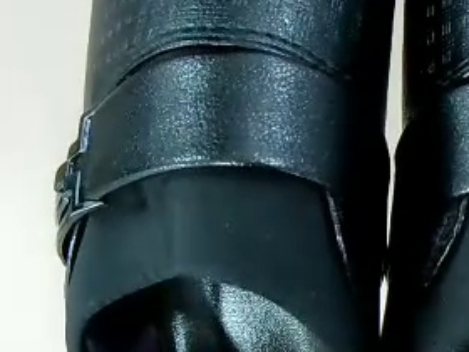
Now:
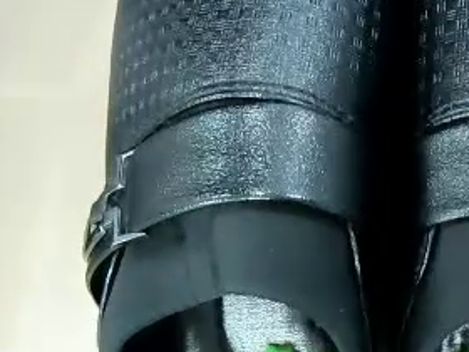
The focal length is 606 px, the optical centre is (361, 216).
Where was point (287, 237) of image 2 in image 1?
moved
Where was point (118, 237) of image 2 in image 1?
moved
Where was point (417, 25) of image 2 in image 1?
moved
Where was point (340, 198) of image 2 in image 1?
moved
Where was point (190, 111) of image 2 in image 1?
moved
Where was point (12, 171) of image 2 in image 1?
out of view
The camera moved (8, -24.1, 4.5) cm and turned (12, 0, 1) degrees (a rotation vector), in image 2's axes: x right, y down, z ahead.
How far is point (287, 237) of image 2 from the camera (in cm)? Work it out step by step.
Same point in image 1: it moved, so can't triangulate
Depth by eye ≈ 11.2 cm
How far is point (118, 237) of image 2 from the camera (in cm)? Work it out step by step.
Same point in image 1: it moved, so can't triangulate
Depth by eye ≈ 12.1 cm
